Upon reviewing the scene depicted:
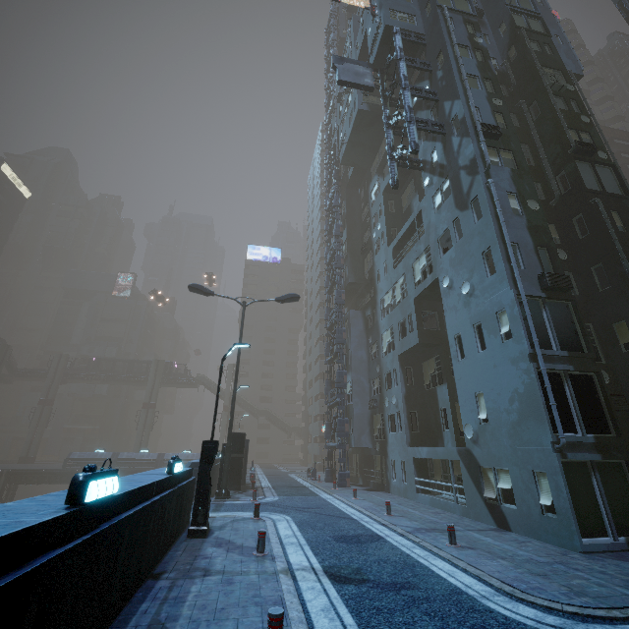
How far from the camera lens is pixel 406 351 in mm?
21312

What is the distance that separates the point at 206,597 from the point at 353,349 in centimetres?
2275

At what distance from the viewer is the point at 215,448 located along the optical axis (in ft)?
38.0

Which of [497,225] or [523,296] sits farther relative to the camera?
[497,225]

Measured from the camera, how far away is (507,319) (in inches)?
504

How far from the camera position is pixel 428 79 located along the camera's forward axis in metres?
21.4

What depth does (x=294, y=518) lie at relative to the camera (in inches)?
538

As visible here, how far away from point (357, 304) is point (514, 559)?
25.4 metres

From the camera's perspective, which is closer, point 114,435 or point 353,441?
point 353,441

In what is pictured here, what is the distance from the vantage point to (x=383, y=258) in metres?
26.5

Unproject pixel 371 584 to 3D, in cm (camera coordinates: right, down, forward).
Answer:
(129, 607, 707)

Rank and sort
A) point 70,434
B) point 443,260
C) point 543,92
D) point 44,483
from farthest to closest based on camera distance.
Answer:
point 70,434 → point 44,483 → point 543,92 → point 443,260

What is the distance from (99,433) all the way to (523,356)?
257 ft

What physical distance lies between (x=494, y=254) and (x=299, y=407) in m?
66.5

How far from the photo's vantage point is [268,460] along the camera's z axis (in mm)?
68875

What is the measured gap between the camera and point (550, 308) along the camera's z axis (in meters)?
12.9

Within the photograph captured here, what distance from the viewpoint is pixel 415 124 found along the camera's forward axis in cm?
1808

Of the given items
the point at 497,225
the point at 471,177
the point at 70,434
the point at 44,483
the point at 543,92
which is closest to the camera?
the point at 497,225

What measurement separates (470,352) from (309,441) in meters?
43.2

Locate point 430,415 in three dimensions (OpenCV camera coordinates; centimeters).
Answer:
(747, 646, 2017)

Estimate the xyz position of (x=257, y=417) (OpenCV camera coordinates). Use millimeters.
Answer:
(-11236, 20420, 62531)

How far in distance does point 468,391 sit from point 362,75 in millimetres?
23196

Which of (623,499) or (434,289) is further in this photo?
(434,289)
